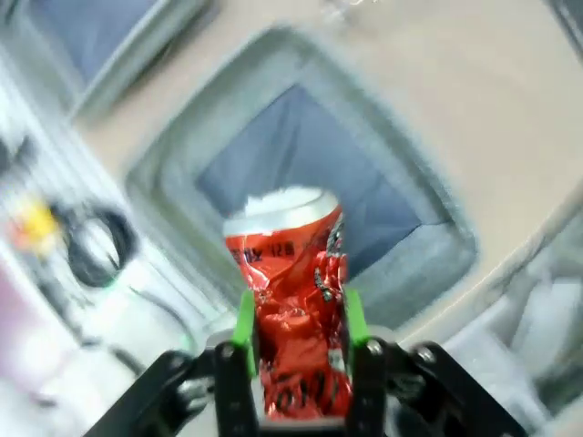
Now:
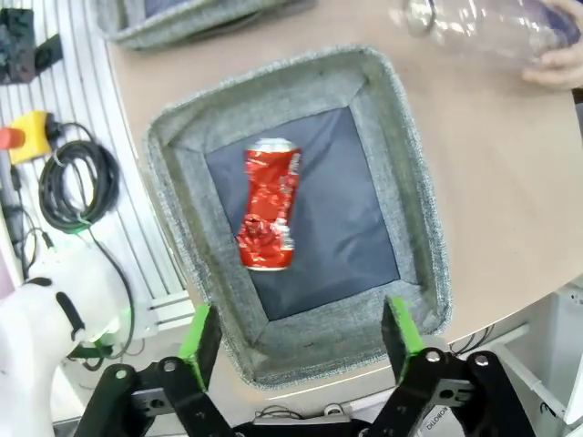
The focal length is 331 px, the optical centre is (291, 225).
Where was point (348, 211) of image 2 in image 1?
[344, 177]
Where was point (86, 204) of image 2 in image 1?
[114, 261]
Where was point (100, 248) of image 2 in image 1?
[140, 295]
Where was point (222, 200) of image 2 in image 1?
[222, 212]
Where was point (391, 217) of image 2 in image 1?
[386, 168]
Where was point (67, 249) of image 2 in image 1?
[112, 305]
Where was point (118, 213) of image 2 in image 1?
[145, 256]
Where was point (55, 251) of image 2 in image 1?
[102, 311]
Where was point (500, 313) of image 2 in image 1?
[539, 222]
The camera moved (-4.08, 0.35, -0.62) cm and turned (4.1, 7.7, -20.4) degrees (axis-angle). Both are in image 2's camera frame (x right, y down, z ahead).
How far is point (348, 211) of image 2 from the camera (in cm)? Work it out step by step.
In image 1: (344, 177)
Lens distortion: small
Without the rotation = (344, 177) rotated by (-4.1, -7.7, 20.4) degrees = (309, 214)
Disparity in x = 309 − 348 = -39 px
Pixels from centre = 309 − 291 = 18 px
Depth = (focal length × move right − pixels from centre × move ahead) ÷ disparity = (331 × (-4.08) − 18 × (-0.62)) ÷ (-39) = (-1350.48 − (-11.16)) ÷ (-39) = -1339.32 ÷ (-39) = 34.3 cm
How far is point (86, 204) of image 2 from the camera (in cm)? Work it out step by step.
In image 1: (114, 261)
Lens distortion: too large to triangulate
Estimated depth ≈ 45.8 cm
